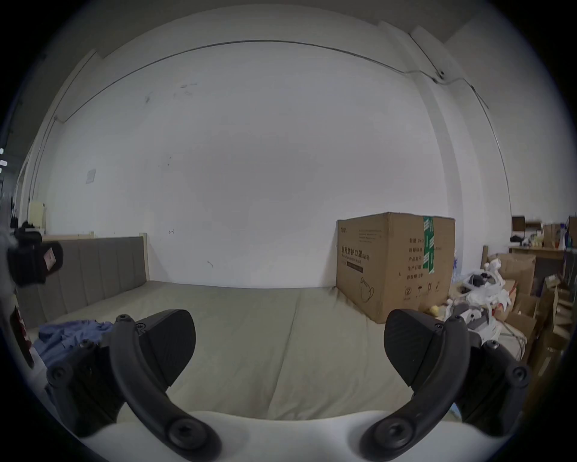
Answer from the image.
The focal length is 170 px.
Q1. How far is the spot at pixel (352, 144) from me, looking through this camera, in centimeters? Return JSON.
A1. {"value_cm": 125.0}

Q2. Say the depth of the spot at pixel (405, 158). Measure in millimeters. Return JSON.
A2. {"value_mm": 1285}

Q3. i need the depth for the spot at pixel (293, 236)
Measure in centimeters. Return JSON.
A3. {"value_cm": 121.3}

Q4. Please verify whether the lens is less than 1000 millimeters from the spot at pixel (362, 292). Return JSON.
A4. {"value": true}

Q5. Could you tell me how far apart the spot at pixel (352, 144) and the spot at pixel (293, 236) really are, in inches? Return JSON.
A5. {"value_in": 36.0}

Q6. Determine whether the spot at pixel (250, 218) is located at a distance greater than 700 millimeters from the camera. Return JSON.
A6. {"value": true}

